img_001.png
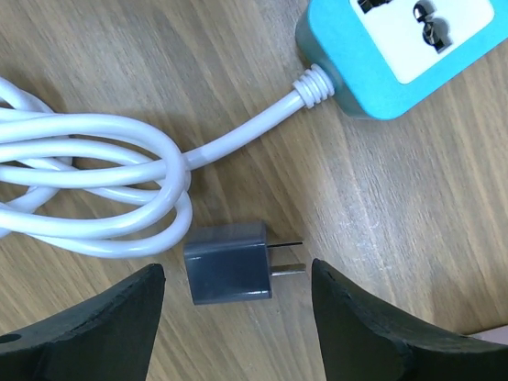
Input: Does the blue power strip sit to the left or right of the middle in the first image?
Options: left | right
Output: right
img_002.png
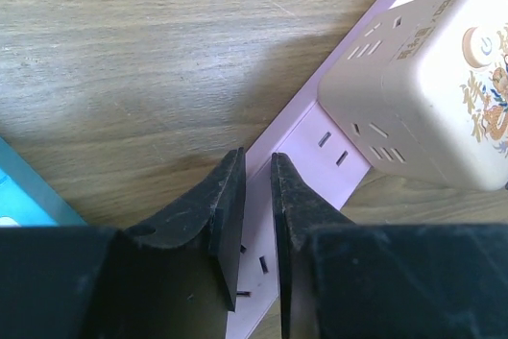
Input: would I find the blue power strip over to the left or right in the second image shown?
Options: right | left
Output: left
